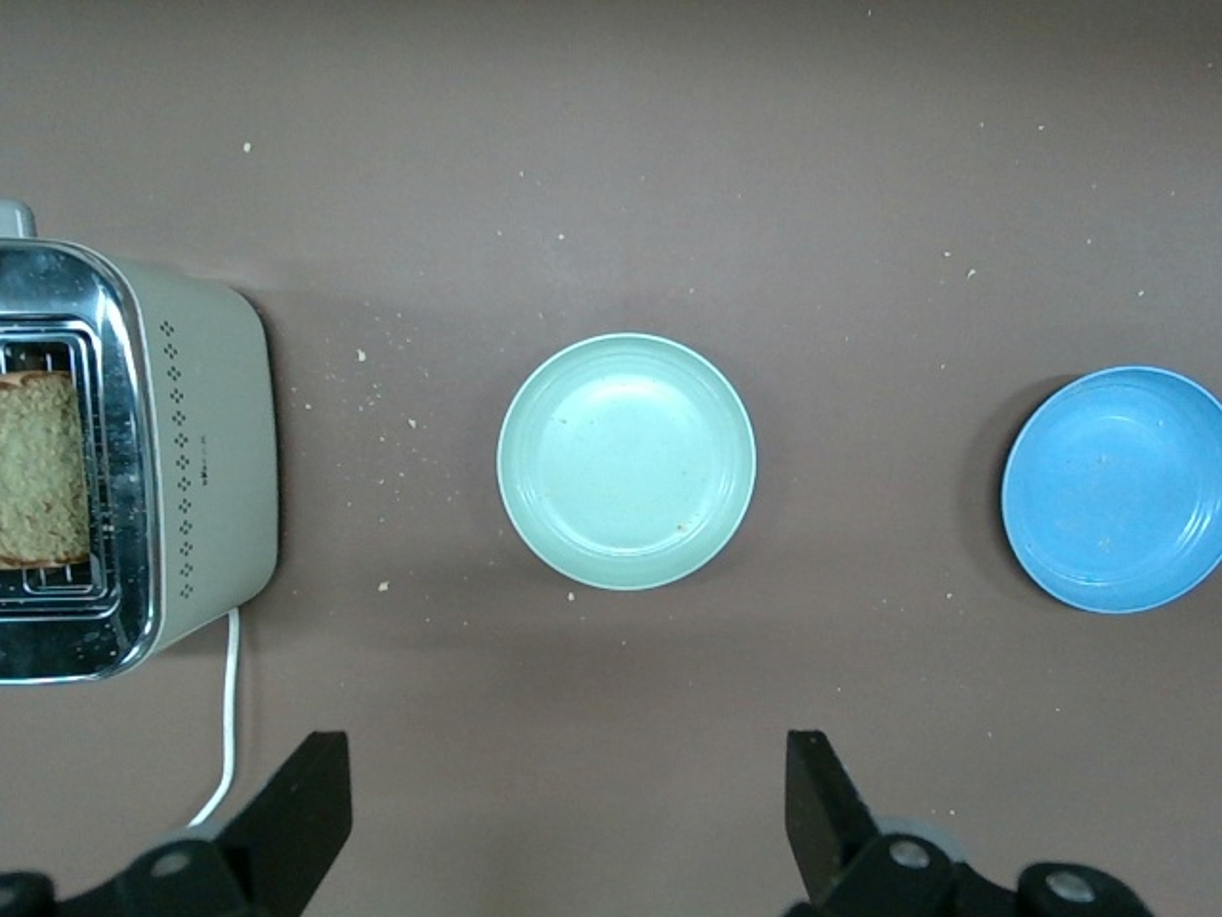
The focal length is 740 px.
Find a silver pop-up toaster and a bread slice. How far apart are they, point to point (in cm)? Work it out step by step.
Silver pop-up toaster: at (163, 352), depth ≈ 42.3 cm
Bread slice: at (44, 505), depth ≈ 39.8 cm
Offset in the image plane ≈ 10.0 cm
Depth offset = 42.3 - 39.8 = 2.5 cm
Straight-line distance = √(offset in the image plane² + depth offset²) = √(10.0² + 2.5²) = 10.3 cm
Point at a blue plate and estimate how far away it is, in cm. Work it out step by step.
Pixel: (1114, 469)
Edges: (1112, 369), (1112, 612)
Size in the image = 612 - 369 = 243 px
Physical size ≈ 19.3 cm
Depth = focal length × physical size / size in the image = 740 × 19.3 / 243 = 58.8 cm
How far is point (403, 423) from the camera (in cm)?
58.3
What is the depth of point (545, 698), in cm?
60.8
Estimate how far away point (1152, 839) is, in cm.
63.2
